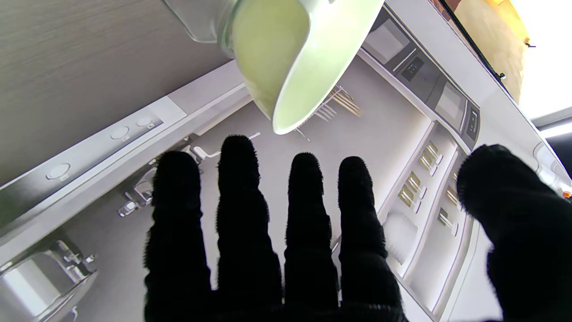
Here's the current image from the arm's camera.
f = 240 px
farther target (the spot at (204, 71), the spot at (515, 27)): The spot at (515, 27)
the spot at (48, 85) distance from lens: 10.2 in
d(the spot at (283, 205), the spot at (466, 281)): 20.1 in
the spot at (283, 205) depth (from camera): 18.5 in
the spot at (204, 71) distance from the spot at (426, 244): 25.4 in
